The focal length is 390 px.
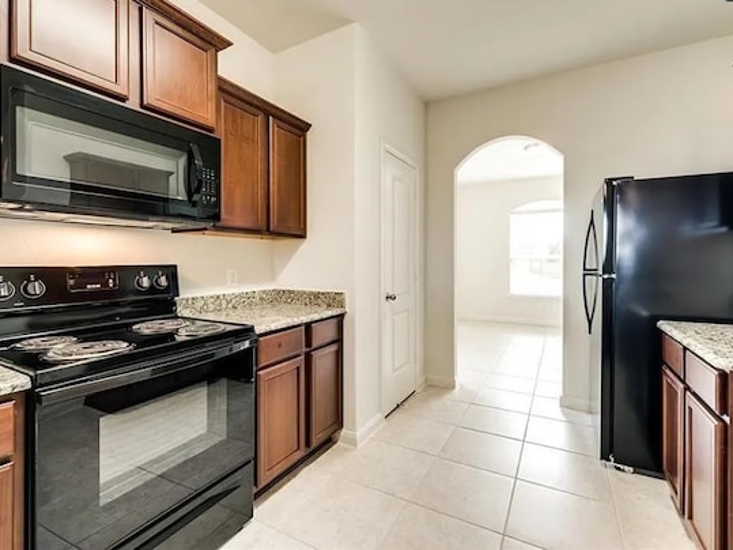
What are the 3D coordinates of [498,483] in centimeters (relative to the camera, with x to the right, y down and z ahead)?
(71, 113, 214)

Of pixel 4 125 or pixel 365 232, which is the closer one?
pixel 4 125

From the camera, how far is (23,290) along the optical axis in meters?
1.50

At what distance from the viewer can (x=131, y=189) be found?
60.9 inches

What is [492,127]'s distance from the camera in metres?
3.46

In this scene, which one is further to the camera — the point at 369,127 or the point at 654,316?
the point at 369,127

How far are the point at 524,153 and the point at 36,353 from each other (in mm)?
5504

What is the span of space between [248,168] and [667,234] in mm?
2298

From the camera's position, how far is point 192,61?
5.92 ft

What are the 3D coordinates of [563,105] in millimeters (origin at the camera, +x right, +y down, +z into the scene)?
(1578, -1359, 3174)

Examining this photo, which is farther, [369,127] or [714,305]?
[369,127]

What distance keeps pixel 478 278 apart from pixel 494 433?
201 inches

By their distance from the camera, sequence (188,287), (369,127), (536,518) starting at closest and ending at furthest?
(536,518) < (188,287) < (369,127)

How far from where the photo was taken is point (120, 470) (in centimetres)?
129

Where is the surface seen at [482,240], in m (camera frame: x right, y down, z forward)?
(2.20, -0.66, 7.50)

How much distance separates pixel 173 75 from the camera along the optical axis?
1.72m

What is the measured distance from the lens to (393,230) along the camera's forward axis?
3.10 metres

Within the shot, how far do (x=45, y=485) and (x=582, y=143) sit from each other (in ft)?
12.1

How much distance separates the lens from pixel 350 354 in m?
2.54

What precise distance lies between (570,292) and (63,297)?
3273 millimetres

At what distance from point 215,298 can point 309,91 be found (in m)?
1.55

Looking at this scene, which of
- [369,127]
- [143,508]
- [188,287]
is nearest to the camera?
[143,508]

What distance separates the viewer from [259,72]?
2.72m
